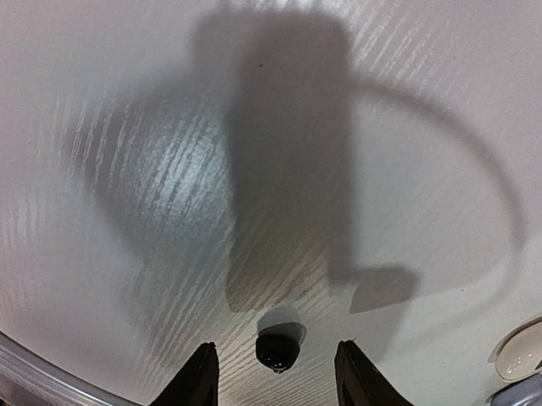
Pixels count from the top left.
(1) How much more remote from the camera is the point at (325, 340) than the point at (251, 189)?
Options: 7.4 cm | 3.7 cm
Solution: 3.7 cm
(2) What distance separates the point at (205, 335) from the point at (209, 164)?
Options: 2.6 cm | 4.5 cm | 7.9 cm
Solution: 7.9 cm
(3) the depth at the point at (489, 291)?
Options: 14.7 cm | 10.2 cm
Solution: 10.2 cm
